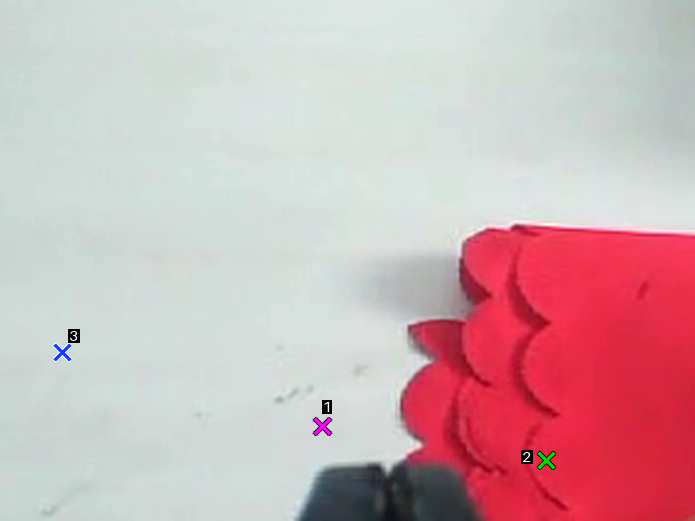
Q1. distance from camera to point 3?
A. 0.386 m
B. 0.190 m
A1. A.

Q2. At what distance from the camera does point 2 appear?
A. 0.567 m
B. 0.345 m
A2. B.

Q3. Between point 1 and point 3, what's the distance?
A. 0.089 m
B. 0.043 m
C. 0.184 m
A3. A.

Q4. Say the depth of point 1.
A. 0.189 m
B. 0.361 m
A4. B.

